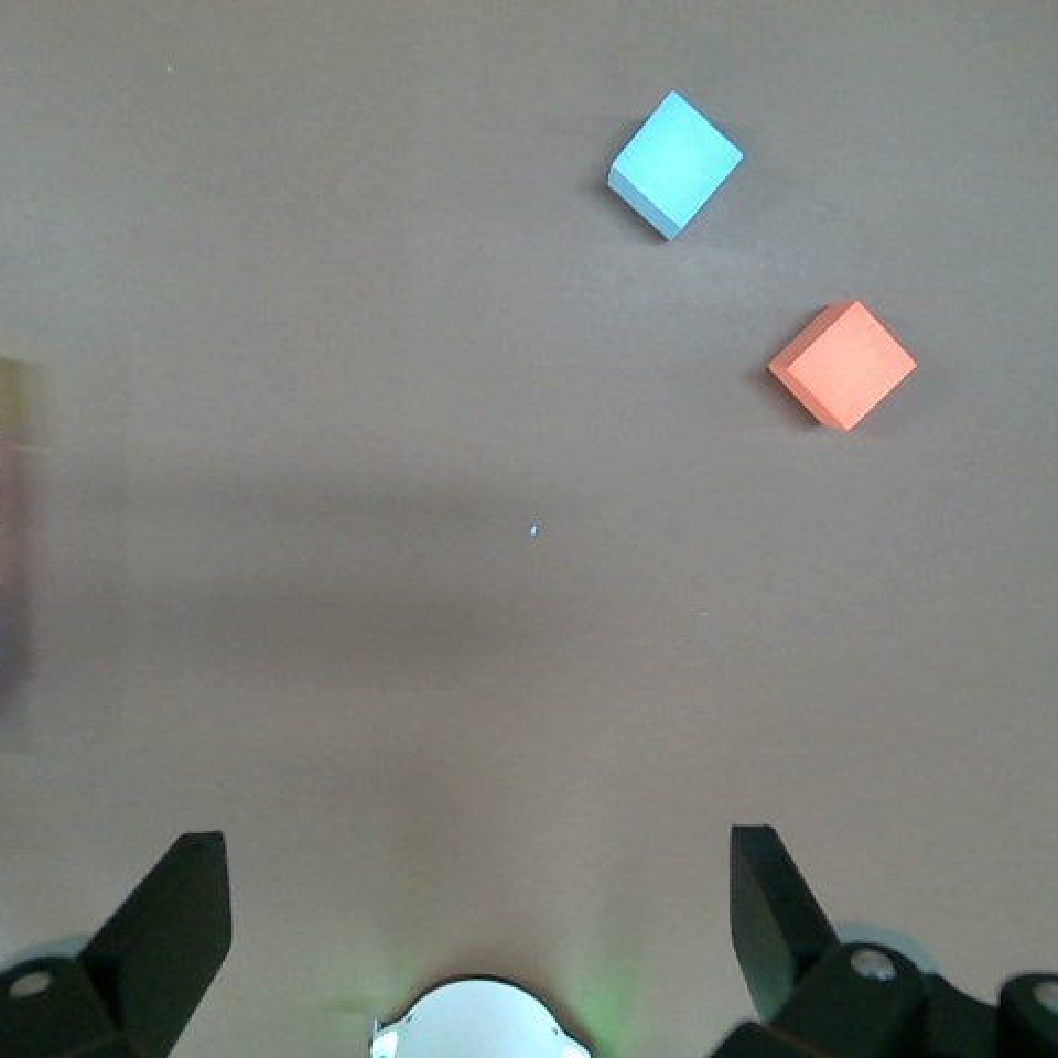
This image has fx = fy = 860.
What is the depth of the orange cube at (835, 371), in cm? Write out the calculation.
Actual span ≈ 6.9 cm
Endpoints: (803, 402), (882, 326)
Span in the image = √((882 - 803)² + (402 - 326)²) = 110 px
Distance from the camera = focal length · actual span / span in the image = 860 · 6.9 / 110 = 53.9 cm
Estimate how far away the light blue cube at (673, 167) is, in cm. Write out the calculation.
Actual span ≈ 5.8 cm
Endpoints: (638, 134), (706, 197)
Span in the image = √((706 - 638)² + (197 - 134)²) = 93 px
Distance from the camera = focal length · actual span / span in the image = 860 · 5.8 / 93 = 53.6 cm
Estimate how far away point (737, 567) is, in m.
0.647
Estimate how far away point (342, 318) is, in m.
0.618
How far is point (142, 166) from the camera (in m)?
0.600
